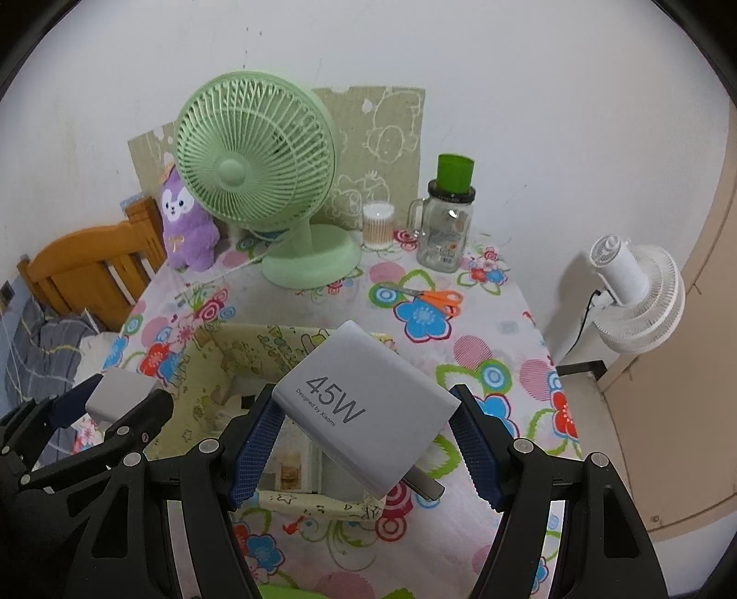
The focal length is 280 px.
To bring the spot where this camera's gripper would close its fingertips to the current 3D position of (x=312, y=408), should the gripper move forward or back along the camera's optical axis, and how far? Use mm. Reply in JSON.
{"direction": "back", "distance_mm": 36}

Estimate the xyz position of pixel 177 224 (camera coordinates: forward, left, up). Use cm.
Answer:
(41.2, 34.3, 16.6)

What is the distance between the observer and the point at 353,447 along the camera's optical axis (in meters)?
0.09

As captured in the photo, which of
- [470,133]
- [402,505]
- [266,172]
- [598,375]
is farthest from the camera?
[598,375]

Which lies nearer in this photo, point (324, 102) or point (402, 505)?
point (402, 505)

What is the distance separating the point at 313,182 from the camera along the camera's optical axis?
281 millimetres

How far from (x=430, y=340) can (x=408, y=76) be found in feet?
1.38

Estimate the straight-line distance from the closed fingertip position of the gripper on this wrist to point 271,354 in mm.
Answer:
172

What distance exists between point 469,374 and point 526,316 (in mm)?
153

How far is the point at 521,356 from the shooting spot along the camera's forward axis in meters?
0.34

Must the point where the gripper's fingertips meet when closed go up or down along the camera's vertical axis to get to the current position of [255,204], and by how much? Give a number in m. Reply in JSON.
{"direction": "up", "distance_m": 0.165}

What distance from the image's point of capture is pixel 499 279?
1.458ft

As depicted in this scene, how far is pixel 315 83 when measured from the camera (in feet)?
1.12

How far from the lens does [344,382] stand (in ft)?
0.33

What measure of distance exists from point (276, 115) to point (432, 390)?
268 millimetres

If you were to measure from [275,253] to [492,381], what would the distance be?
0.39 m

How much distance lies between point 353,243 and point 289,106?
0.29 m

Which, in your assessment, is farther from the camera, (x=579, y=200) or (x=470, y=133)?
(x=579, y=200)

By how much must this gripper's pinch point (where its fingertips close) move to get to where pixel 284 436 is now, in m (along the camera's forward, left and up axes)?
(0.118, 0.080, -0.079)

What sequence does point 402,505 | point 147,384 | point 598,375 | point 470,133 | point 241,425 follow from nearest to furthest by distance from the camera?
1. point 241,425
2. point 147,384
3. point 402,505
4. point 470,133
5. point 598,375

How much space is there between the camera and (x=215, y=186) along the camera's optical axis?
0.889 feet

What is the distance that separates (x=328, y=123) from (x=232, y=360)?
271mm

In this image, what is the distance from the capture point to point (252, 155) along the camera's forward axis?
23.8 centimetres

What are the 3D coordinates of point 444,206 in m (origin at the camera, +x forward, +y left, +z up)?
(0.374, -0.111, 0.156)

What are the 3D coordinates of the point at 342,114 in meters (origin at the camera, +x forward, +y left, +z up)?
(0.387, 0.040, 0.338)

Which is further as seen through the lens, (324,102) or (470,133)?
(470,133)

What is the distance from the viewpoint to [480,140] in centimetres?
41.3
